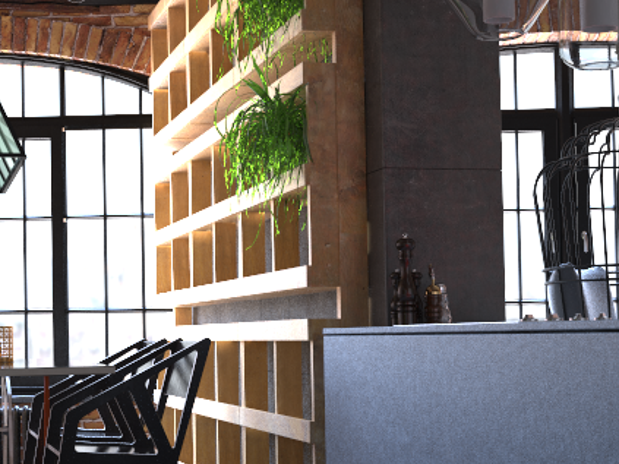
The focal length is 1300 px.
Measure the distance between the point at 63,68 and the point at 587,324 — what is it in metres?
5.25

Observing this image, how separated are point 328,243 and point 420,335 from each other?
100cm

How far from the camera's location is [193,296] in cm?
584

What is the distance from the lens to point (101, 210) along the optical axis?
4433cm

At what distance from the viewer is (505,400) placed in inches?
109

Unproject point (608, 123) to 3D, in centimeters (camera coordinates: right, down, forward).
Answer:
(129, -47, 572)

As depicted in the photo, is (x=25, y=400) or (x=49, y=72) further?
(x=49, y=72)

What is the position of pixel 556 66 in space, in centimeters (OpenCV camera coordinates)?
(138, -92, 737)

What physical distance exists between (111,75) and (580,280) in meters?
3.02

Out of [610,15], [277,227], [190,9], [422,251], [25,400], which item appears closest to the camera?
[610,15]

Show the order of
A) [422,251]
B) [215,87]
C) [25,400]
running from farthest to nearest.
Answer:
[25,400]
[215,87]
[422,251]

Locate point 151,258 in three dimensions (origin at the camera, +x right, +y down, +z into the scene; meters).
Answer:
(-5.45, 0.91, 44.50)

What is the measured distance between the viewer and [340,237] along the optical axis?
4.20 metres

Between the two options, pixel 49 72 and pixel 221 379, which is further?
pixel 49 72

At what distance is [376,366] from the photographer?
3.54 meters

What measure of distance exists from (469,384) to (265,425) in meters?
1.80

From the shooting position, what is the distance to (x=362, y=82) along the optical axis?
14.0 ft

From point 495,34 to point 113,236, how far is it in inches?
1619

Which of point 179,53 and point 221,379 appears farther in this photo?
point 179,53

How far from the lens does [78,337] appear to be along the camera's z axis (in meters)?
43.8

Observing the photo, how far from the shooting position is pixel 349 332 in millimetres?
3768

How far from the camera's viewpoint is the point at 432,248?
13.5ft

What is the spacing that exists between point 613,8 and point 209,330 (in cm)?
282
